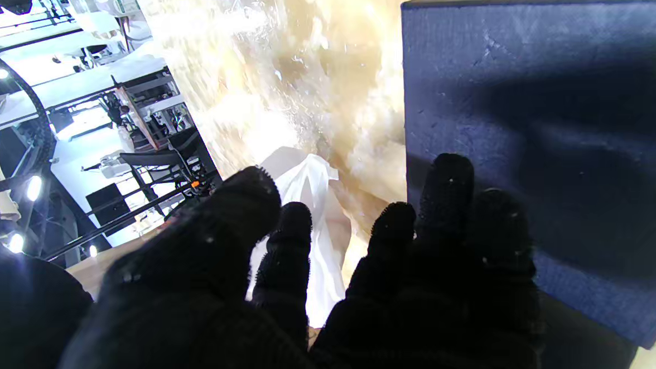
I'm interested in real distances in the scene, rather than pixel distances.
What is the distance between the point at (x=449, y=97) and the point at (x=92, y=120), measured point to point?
4588 mm
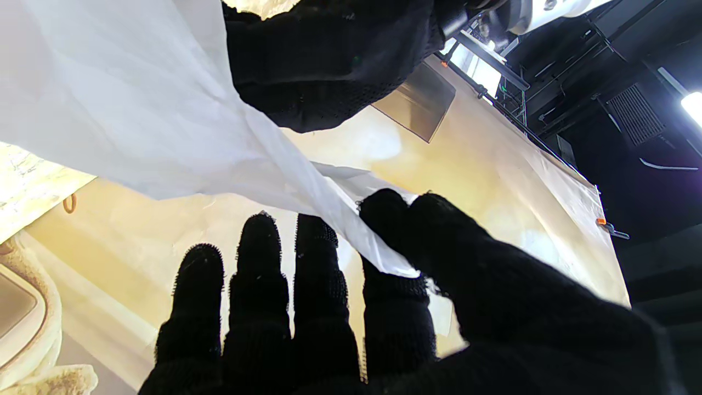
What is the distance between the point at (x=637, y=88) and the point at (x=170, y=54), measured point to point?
2916 mm
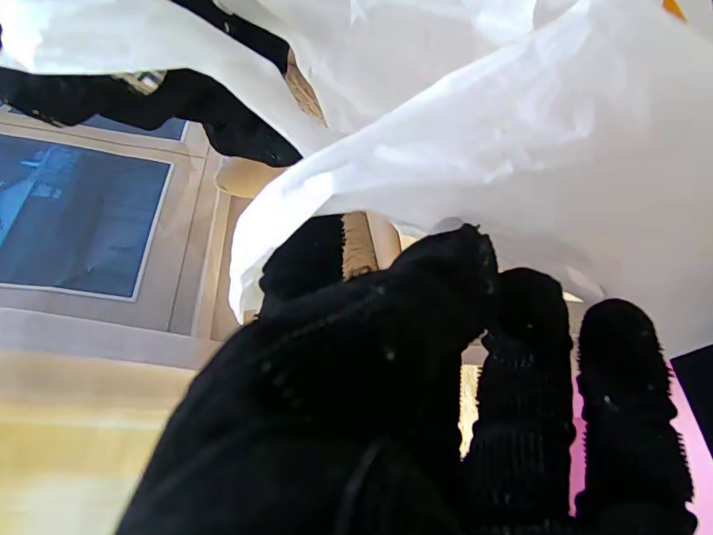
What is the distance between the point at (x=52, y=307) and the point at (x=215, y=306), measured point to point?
158 mm
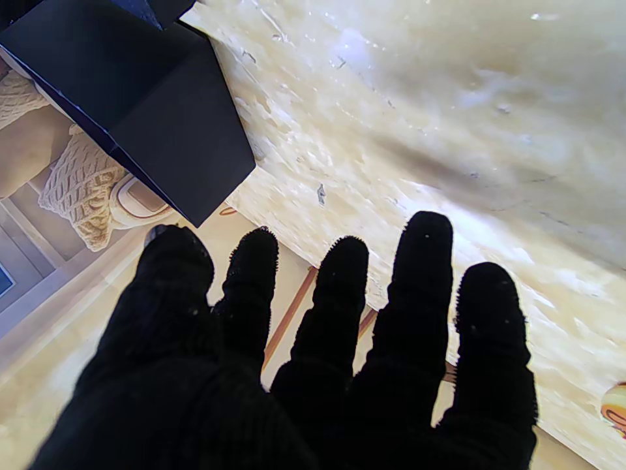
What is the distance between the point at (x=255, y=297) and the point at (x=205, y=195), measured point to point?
166 mm
